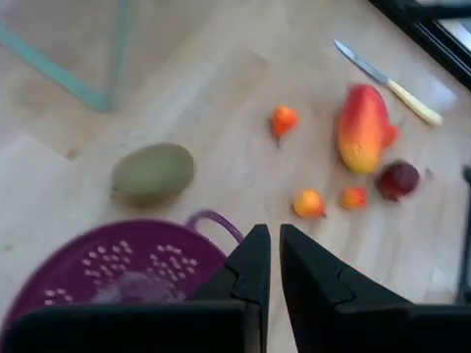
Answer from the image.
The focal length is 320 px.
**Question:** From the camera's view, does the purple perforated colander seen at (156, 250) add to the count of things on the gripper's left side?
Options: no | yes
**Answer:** yes

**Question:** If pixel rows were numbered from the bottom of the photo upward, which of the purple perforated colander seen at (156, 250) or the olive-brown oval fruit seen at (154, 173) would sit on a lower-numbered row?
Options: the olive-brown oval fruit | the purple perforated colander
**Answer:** the purple perforated colander

